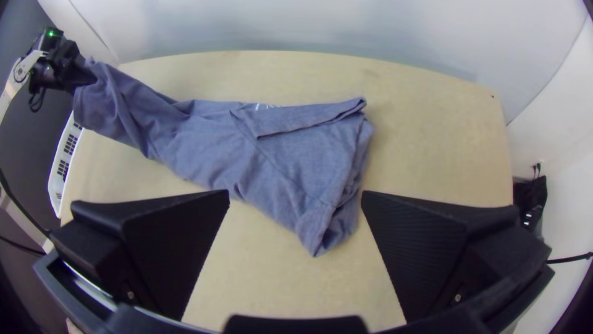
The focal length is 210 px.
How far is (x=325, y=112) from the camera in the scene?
0.305 meters

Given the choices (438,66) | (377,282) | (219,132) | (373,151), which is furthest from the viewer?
(438,66)

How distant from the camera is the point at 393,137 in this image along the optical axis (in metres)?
0.308

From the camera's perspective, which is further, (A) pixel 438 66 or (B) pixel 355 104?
(A) pixel 438 66

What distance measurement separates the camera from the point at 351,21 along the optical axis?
1.415 ft

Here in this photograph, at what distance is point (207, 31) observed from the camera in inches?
21.70

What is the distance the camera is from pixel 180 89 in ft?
1.416

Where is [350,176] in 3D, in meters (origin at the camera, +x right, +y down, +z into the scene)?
(0.068, 0.045, 0.264)

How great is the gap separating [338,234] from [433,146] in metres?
0.204

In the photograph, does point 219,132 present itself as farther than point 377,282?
Yes

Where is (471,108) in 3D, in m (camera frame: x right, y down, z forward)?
(0.335, -0.064, 0.301)

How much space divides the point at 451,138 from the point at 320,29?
389mm

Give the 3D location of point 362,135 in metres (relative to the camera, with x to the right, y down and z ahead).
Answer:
(0.088, -0.008, 0.276)

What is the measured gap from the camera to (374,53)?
497 millimetres

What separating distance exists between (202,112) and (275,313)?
0.362 meters

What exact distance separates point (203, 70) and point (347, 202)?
1.365 ft

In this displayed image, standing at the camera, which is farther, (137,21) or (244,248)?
(137,21)

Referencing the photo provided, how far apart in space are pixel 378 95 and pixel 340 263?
0.274 metres

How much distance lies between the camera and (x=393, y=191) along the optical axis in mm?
276

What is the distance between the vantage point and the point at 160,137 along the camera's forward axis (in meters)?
0.349

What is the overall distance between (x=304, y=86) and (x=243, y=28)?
1.020 ft

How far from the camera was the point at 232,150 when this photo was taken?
0.317 meters

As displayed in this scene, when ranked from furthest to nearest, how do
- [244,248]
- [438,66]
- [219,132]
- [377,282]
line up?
1. [438,66]
2. [219,132]
3. [244,248]
4. [377,282]
